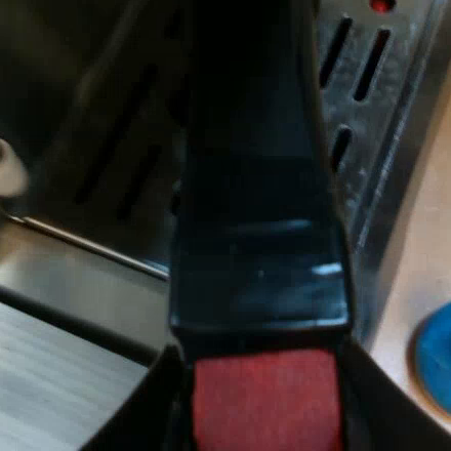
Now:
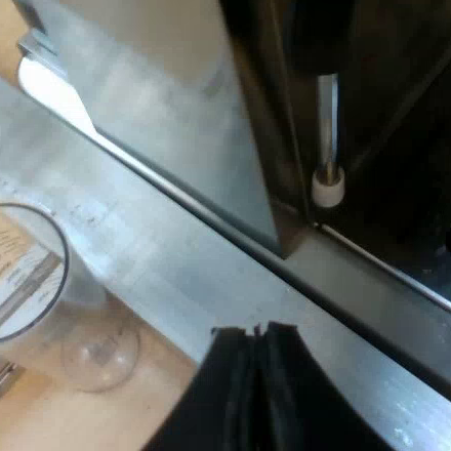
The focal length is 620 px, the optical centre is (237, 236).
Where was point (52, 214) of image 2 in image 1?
out of view
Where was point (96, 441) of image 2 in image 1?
out of view
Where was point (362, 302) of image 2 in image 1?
[91, 299]
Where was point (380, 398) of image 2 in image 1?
hidden
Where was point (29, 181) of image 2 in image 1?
out of view
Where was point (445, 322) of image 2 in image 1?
hidden
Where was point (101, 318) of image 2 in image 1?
out of view
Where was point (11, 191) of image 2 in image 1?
out of view
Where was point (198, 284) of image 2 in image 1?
out of view
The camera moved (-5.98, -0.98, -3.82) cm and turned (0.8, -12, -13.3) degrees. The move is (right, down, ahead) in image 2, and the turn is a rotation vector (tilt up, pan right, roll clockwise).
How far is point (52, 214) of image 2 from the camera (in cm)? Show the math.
In image 1: out of view, so can't triangulate
Estimated depth ≈ 28.9 cm
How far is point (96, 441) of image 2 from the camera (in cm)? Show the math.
In image 1: out of view, so can't triangulate
Estimated depth ≈ 29.5 cm
